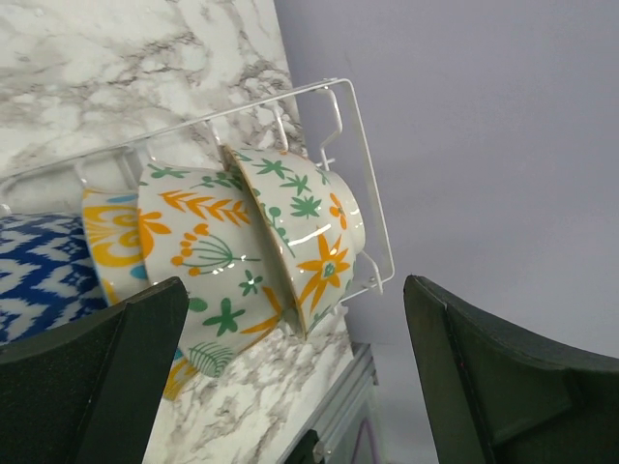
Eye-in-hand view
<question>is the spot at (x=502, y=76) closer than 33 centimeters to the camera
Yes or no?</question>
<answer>no</answer>
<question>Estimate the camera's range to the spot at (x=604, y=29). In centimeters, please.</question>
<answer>39.2 centimeters</answer>
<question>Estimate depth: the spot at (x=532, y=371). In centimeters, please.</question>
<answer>6.5 centimeters</answer>
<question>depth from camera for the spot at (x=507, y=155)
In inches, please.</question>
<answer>19.0 inches</answer>
